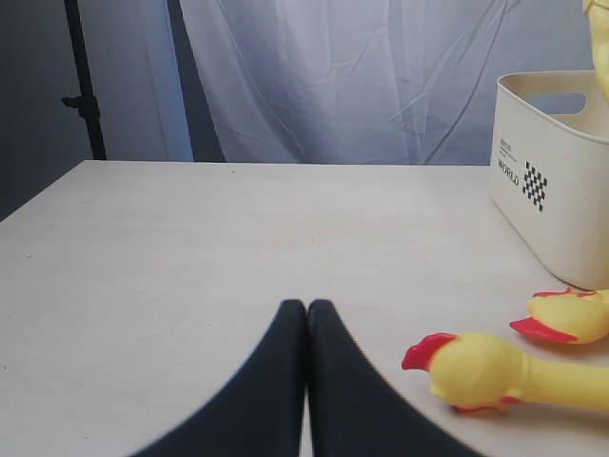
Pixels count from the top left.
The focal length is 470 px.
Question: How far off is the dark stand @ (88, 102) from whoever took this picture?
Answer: Roughly 772 millimetres.

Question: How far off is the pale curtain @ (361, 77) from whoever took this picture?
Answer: Roughly 795 millimetres.

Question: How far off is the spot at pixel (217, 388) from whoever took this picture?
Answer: Roughly 345 millimetres.

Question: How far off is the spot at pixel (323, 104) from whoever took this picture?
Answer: Roughly 846 millimetres.

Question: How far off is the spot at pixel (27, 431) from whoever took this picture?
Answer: Roughly 318 millimetres.

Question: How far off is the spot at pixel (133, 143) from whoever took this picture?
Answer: Roughly 1087 millimetres.

